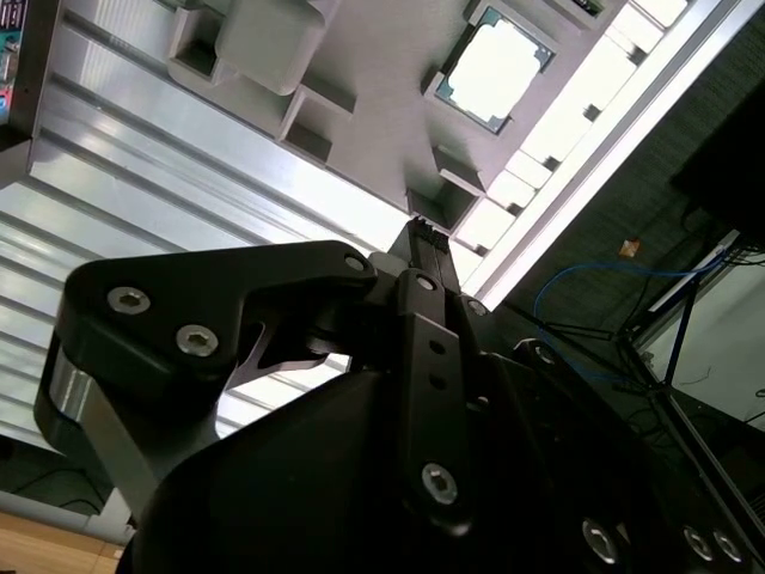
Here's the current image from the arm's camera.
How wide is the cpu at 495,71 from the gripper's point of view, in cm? 4.4 cm wide.
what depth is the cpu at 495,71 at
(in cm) About 27.2 cm.
